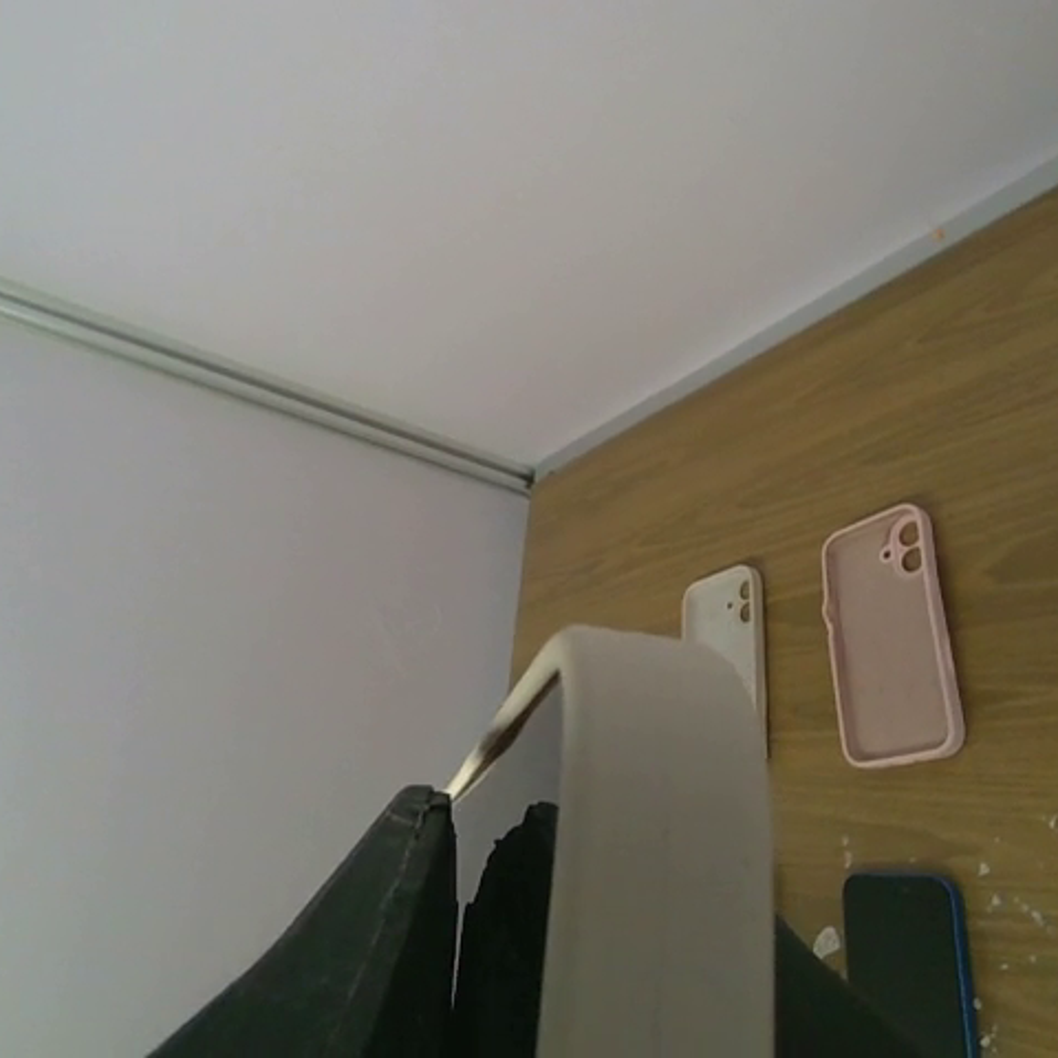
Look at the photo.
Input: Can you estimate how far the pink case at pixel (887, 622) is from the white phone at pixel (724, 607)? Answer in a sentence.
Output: Measured point to point, the white phone at pixel (724, 607) and the pink case at pixel (887, 622) are 148 millimeters apart.
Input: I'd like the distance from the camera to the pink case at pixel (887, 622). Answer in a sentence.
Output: In this image, the depth of the pink case at pixel (887, 622) is roughly 518 millimeters.
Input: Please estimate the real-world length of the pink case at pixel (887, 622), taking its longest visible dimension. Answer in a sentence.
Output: In real life, the pink case at pixel (887, 622) is about 155 millimeters long.
